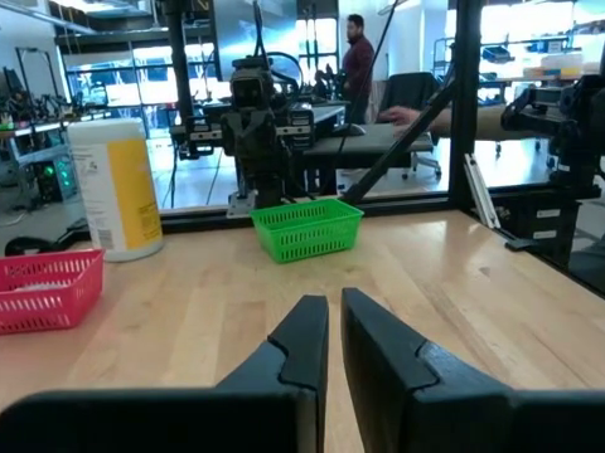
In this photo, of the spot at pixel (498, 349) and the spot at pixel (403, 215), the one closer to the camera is the spot at pixel (498, 349).
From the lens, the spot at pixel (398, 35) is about 408.2 cm away.
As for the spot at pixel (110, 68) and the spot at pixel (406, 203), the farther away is the spot at pixel (110, 68).
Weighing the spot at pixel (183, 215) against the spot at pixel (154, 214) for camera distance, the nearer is the spot at pixel (154, 214).
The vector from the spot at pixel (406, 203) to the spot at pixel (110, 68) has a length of 430.2 cm.
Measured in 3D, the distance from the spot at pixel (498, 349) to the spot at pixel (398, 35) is 428.6 cm.
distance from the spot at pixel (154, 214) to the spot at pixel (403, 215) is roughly 43.7 cm
